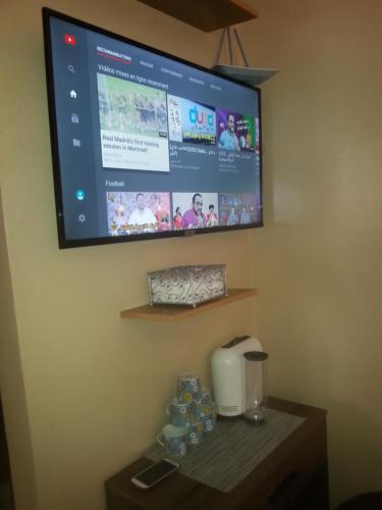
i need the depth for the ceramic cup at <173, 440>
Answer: 1.60 meters, roughly.
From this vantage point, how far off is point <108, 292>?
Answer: Maybe 1.55 meters.
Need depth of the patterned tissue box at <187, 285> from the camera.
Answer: Around 1.55 meters.
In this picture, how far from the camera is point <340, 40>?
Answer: 1.83 meters, roughly.
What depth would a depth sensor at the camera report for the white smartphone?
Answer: 1.51 meters, roughly.
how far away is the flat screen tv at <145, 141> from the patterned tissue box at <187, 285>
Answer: It's about 0.40 meters.
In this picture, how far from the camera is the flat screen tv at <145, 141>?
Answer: Estimated at 1.54 meters.
